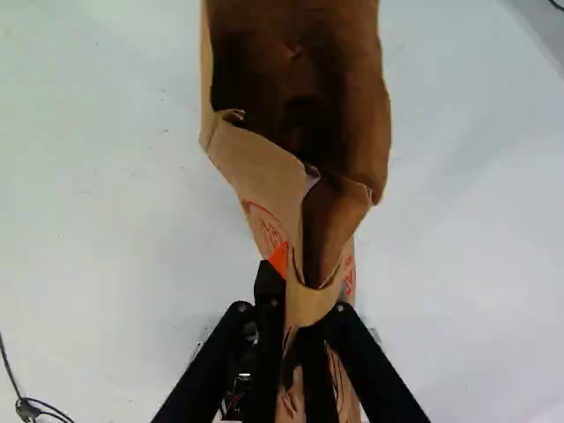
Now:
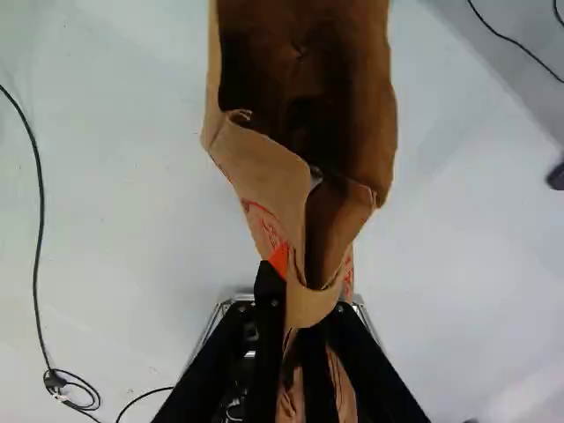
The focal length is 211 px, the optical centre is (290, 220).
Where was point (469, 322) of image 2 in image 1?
[494, 350]
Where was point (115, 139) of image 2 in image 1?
[65, 142]
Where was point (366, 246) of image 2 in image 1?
[380, 269]
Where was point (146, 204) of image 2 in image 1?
[109, 221]
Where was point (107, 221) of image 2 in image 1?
[64, 241]
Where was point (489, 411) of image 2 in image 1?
out of view
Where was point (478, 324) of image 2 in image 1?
[503, 353]
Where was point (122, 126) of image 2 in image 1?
[73, 125]
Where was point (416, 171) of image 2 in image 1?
[445, 179]
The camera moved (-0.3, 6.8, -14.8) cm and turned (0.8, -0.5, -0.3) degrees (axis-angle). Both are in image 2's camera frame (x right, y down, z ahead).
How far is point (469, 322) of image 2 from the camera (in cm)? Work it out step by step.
Match in image 1: (494, 350)
Lens distortion: too large to triangulate
Depth ≈ 91.4 cm
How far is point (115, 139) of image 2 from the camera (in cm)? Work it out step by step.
Match in image 1: (65, 142)
Lens distortion: too large to triangulate
Depth ≈ 69.4 cm
